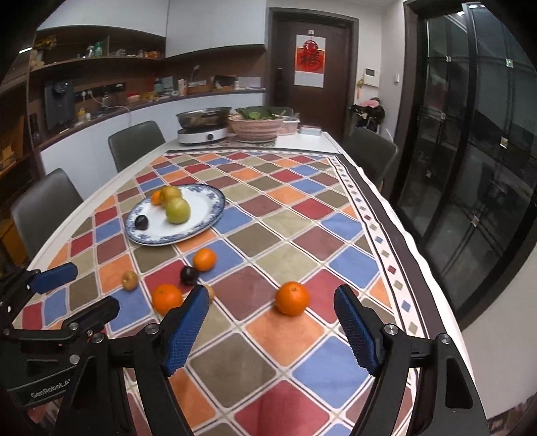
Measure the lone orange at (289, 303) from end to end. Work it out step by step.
Actual size ≈ 4.2 cm
Endpoints: (285, 316), (298, 282)
Apparent size = sqrt((298 - 285)^2 + (316 - 282)^2) = 36 px
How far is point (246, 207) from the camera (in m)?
0.416
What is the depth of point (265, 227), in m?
0.366
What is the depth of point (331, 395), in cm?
15.3
